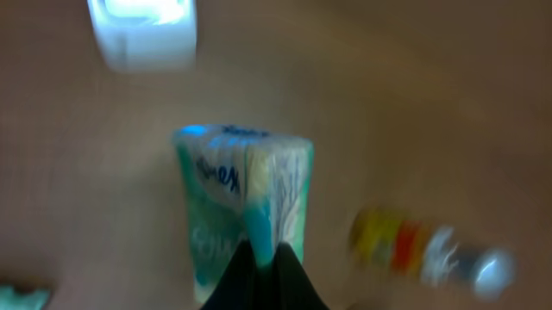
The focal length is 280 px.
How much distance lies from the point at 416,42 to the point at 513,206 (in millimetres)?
306

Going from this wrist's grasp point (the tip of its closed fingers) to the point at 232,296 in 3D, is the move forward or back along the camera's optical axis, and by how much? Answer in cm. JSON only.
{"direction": "back", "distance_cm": 3.5}

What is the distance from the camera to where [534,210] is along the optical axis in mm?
457

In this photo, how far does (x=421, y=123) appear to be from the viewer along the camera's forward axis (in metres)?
0.408

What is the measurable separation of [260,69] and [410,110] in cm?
22.8

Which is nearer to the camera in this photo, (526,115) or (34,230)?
(34,230)

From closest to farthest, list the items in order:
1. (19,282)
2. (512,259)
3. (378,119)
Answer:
(19,282) < (378,119) < (512,259)

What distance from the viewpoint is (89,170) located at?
0.920ft

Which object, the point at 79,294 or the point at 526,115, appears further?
the point at 526,115

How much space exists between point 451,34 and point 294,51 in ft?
0.913

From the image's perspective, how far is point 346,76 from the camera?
14.91 inches

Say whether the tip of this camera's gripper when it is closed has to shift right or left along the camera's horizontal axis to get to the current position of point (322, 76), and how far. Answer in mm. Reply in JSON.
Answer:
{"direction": "right", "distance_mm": 64}

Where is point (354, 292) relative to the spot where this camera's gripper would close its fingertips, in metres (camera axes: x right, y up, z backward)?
(0.101, -0.140, -0.255)

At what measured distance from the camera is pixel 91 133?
11.19 inches

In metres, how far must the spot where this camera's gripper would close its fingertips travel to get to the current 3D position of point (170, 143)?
0.243

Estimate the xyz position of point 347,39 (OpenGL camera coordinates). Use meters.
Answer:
(0.102, 0.158, -0.385)

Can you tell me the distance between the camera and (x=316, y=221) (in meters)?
0.344

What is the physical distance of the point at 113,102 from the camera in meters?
0.293

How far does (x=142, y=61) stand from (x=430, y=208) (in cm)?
41.8

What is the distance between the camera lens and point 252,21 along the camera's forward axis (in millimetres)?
348

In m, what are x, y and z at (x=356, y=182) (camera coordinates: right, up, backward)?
(0.109, -0.039, -0.367)

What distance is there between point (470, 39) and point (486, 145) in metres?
0.177

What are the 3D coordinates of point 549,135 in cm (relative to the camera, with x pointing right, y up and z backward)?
(48.5, 3.1, -48.7)

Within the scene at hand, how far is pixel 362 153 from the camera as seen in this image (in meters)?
0.374

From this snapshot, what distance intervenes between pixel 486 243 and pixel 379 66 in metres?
0.313

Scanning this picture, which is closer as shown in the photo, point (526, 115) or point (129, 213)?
point (129, 213)

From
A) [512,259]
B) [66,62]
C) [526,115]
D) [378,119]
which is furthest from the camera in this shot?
[526,115]
